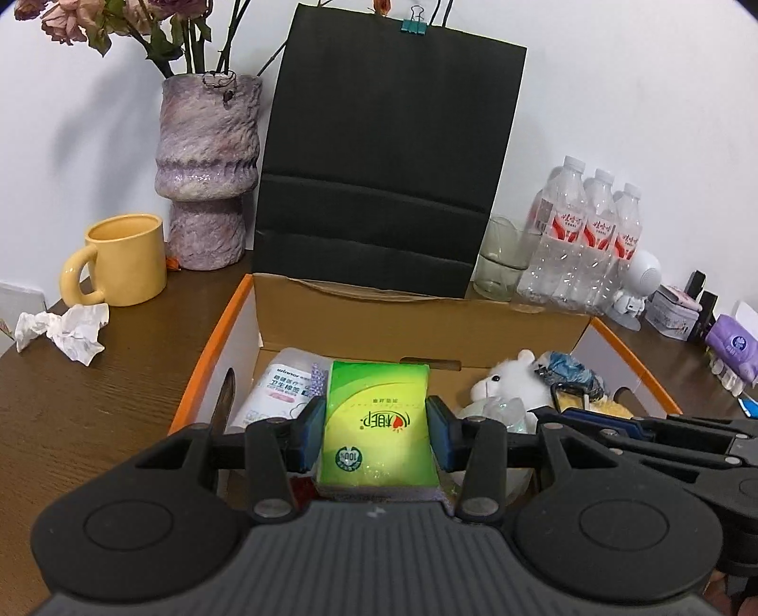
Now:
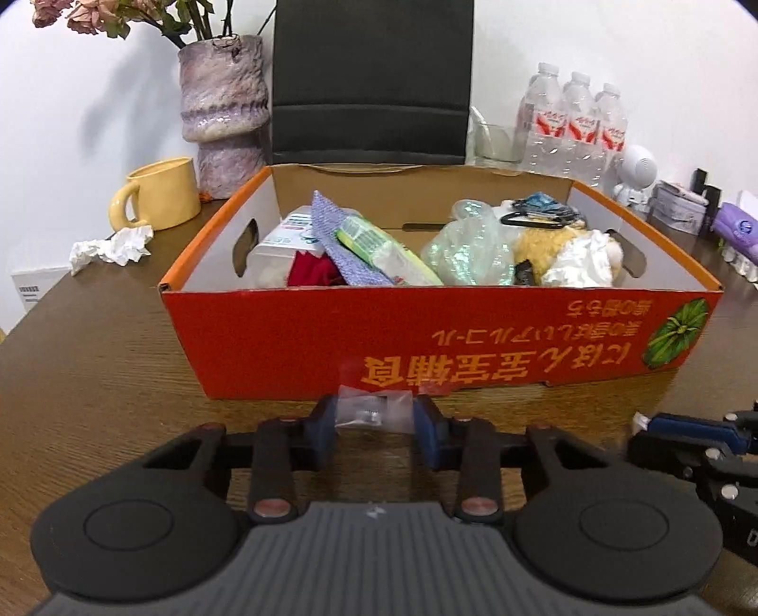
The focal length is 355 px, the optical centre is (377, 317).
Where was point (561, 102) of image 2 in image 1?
[580, 203]
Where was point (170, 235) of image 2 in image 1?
[128, 316]
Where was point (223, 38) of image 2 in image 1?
[217, 75]
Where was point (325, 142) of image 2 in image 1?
[318, 227]
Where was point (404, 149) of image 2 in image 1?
[407, 249]
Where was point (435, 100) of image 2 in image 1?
[453, 196]
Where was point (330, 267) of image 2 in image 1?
hidden
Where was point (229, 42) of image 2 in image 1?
[222, 81]
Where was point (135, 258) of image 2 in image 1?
[87, 360]
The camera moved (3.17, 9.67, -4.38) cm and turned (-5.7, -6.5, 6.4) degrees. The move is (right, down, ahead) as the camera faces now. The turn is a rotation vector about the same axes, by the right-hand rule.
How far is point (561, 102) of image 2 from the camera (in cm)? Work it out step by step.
In image 1: (580, 203)
Lens distortion: too large to triangulate
Depth by eye ≈ 42.6 cm
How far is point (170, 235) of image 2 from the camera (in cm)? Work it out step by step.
In image 1: (128, 316)
Lens distortion: too large to triangulate
Depth by eye ≈ 36.8 cm
